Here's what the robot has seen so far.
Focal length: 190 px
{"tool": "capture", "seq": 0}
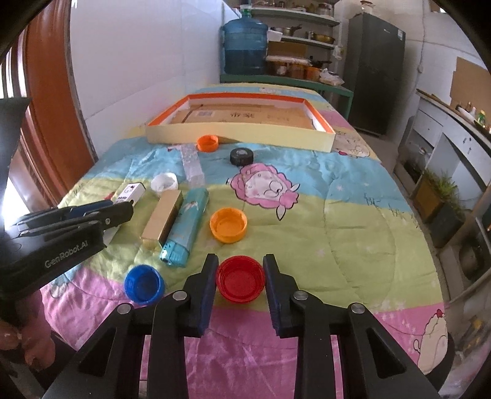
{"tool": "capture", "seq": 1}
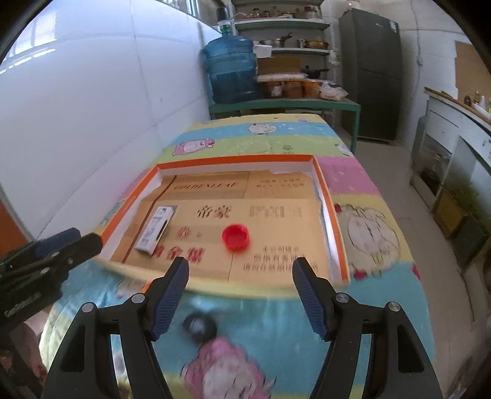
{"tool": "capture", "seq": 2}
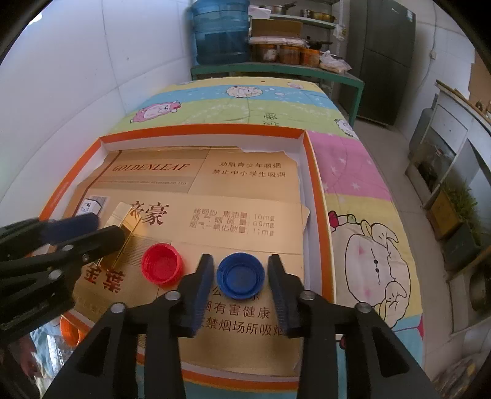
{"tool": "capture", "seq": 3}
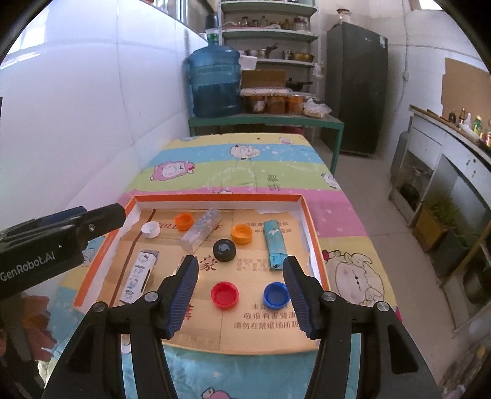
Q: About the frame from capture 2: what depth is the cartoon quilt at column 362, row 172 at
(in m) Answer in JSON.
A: {"result_m": 0.197}
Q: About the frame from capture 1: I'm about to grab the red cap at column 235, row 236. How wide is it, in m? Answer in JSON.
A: {"result_m": 0.031}
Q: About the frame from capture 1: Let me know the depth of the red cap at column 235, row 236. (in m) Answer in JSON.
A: {"result_m": 0.218}
